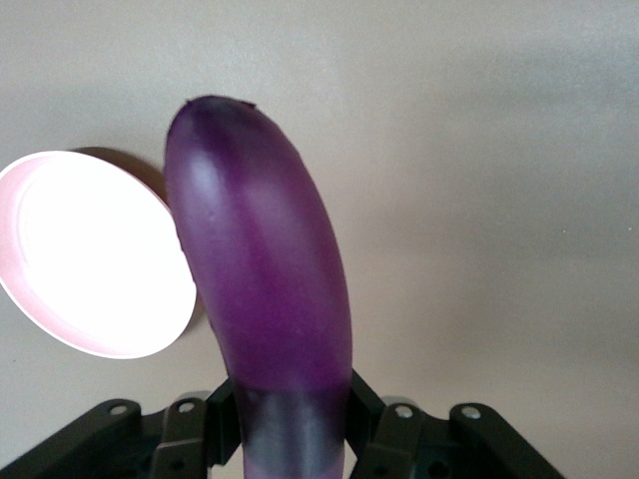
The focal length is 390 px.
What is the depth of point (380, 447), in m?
0.092
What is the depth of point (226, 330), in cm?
10.5
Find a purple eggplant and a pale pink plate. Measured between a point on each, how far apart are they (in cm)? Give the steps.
Purple eggplant: at (256, 235), depth: about 8.8 cm
Pale pink plate: at (94, 268), depth: about 36.2 cm
Gap across the image: about 20.2 cm
Depth gap = 36.2 - 8.8 = 27.4 cm
Straight-line distance = sqrt(gap across the image^2 + depth gap^2) = sqrt(20.2^2 + 27.4^2) = 34.0 cm
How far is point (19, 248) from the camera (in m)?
0.359
